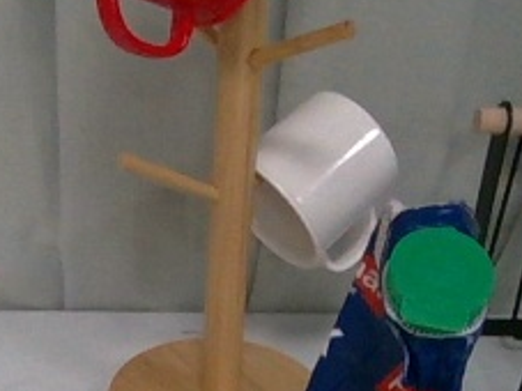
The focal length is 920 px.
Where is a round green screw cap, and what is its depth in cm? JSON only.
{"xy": [440, 272], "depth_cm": 26.7}
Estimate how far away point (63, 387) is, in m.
0.56
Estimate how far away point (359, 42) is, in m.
0.50
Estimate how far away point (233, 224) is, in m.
0.46
